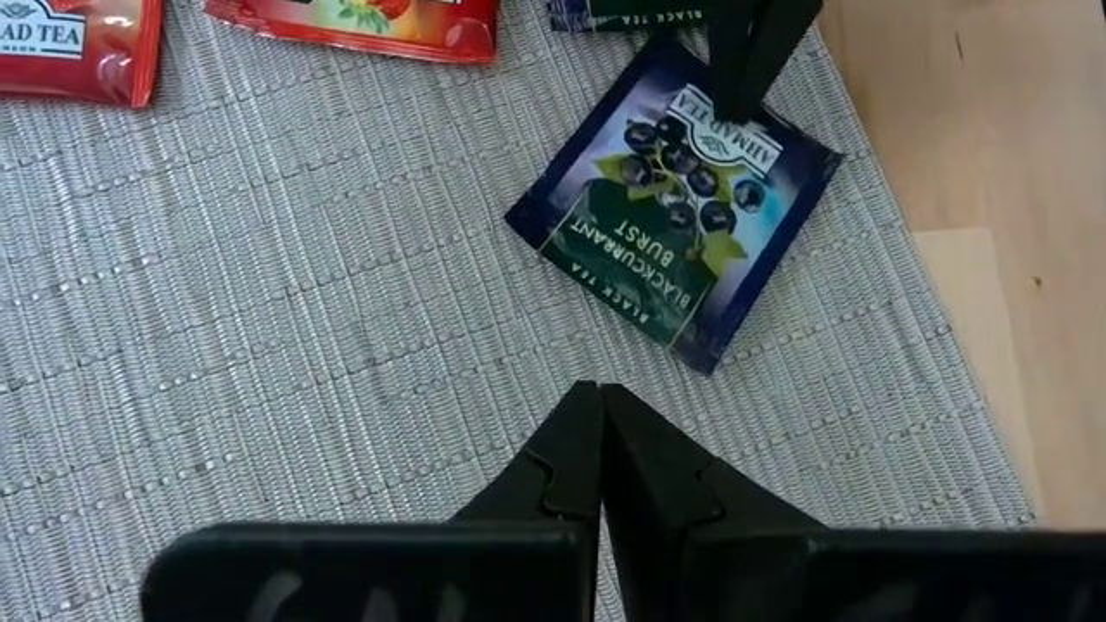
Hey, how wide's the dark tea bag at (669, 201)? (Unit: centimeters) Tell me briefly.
Just about 6.4 centimeters.
